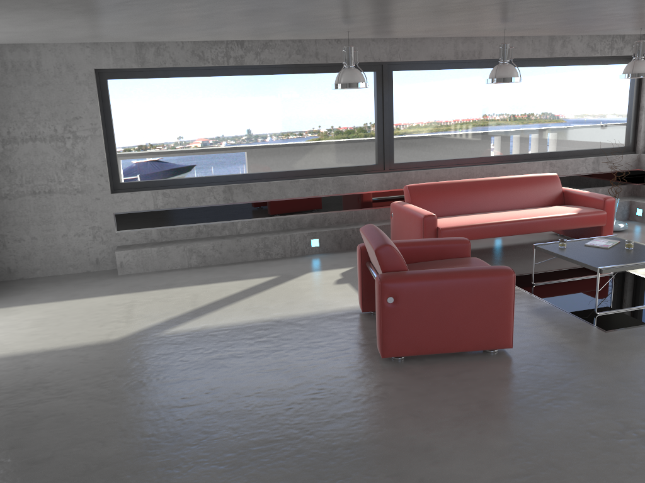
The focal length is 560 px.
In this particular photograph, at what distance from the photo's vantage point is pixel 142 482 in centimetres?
297

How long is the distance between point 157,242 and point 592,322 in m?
5.09

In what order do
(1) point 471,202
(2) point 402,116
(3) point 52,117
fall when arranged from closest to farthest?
(3) point 52,117 → (1) point 471,202 → (2) point 402,116

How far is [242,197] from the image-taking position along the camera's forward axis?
24.2 feet

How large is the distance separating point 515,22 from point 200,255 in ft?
14.6

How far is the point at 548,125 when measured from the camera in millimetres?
8460

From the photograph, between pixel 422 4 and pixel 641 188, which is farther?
pixel 641 188

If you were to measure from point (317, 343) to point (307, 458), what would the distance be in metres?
1.56

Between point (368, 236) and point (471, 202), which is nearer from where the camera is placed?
point (368, 236)

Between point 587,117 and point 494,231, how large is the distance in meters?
3.47

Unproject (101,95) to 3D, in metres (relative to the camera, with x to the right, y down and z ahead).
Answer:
(-2.67, -1.77, 6.77)

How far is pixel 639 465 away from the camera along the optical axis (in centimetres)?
293

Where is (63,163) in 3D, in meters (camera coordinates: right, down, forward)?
(-3.12, -0.94, 6.74)

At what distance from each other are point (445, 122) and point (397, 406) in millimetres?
5370

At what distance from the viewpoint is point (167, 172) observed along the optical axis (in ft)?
23.6

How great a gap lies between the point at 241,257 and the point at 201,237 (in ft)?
2.02

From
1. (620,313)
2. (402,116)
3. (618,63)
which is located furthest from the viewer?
(618,63)

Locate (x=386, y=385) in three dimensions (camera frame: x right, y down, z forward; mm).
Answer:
(445, 1002, 3887)

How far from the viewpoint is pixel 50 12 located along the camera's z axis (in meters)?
3.96

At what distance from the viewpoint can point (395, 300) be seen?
4.10 metres

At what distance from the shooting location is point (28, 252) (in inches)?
270

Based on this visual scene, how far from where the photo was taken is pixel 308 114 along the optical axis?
7.50 meters

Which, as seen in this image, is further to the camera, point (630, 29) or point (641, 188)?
point (641, 188)
